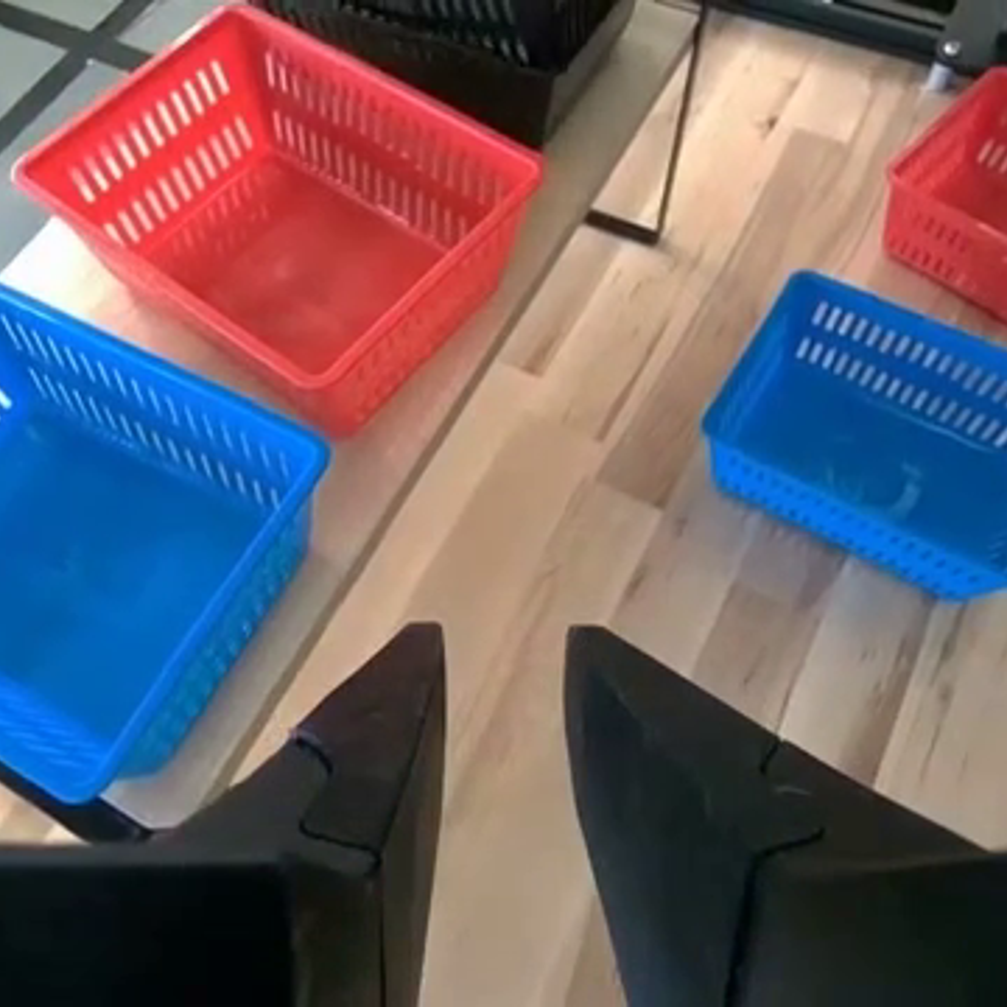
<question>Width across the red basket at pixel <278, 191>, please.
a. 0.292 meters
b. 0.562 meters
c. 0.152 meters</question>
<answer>c.</answer>
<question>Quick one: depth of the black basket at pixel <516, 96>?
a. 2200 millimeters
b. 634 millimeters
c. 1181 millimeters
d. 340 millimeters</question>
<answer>d.</answer>
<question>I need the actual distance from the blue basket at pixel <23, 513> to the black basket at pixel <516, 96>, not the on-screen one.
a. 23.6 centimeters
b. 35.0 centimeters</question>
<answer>a.</answer>
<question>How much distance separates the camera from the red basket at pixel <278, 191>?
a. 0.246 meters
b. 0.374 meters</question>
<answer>b.</answer>
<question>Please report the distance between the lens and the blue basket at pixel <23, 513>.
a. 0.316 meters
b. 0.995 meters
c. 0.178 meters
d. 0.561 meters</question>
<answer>a.</answer>
